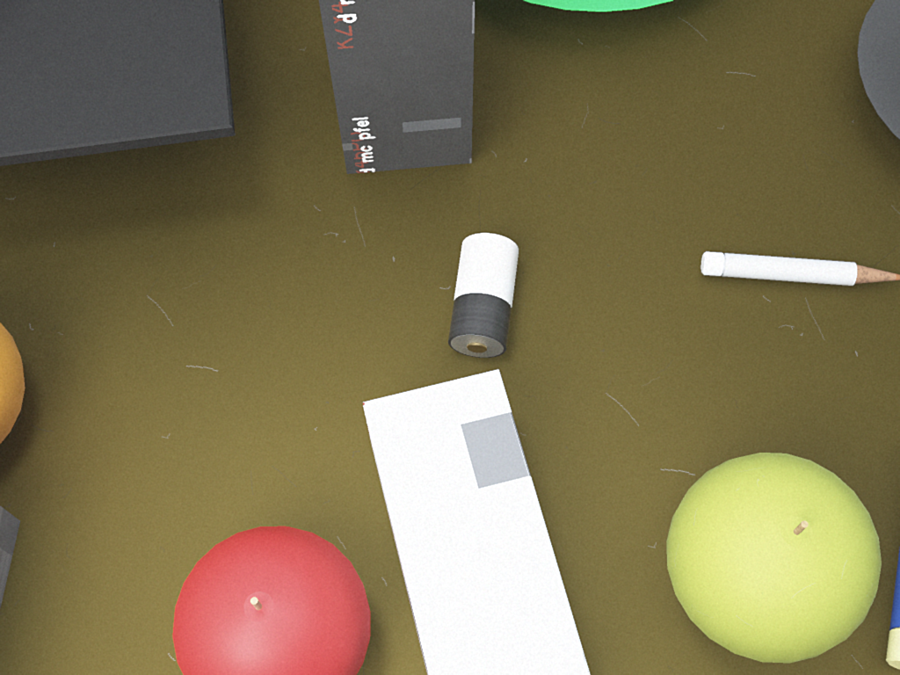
**Depth check: is point x=679, y=217 in front of point x=591, y=606 from the camera's point of view?
A: Yes B: No**
B

**What is the distance between the camera and the pen at x=791, y=269?
A: 20.6 in B: 6.4 in C: 3.5 in D: 11.5 in**
A

**Can you tell me which is farther away, point x=765, y=549 or point x=352, y=76?
A: point x=765, y=549 B: point x=352, y=76**
B

